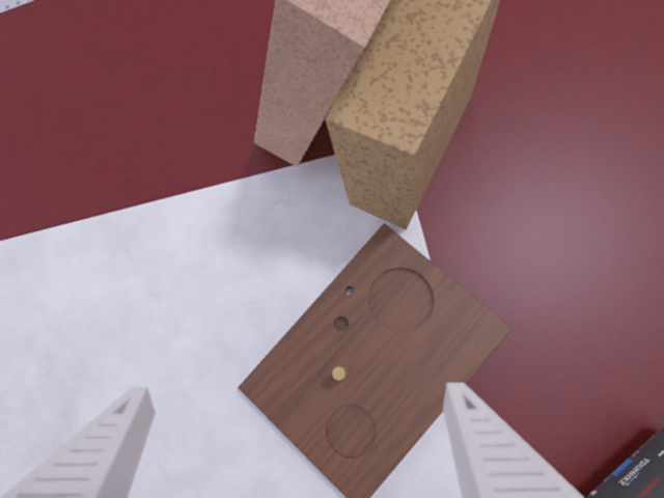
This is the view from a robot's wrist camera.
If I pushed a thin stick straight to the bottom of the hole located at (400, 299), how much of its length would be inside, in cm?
0.5 cm
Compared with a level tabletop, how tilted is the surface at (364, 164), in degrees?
90 deg
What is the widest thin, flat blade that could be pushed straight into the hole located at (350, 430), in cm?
3.8 cm
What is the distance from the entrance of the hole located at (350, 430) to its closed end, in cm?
0.3 cm
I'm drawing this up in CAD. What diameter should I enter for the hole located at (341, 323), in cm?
1.2 cm
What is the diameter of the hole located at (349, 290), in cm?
0.7 cm
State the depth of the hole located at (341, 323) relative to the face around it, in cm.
0.7 cm
